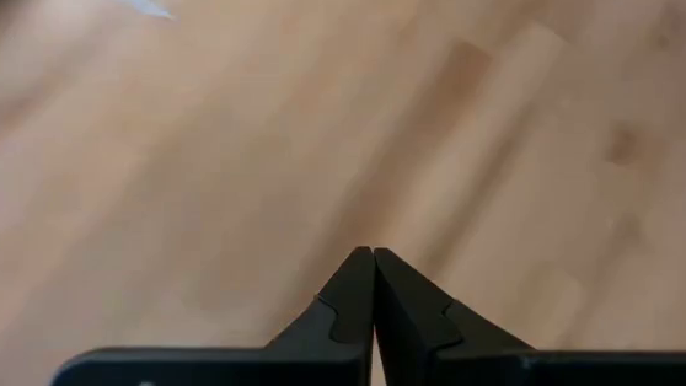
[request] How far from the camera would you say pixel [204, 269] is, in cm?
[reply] around 27.4 cm
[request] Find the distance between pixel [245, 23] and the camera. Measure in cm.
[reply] around 32.6 cm
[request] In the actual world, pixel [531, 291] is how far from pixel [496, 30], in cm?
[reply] around 21.6 cm
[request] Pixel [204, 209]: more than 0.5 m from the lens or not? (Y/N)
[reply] N
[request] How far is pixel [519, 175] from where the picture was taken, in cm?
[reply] around 30.5 cm
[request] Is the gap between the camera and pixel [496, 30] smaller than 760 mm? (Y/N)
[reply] Y
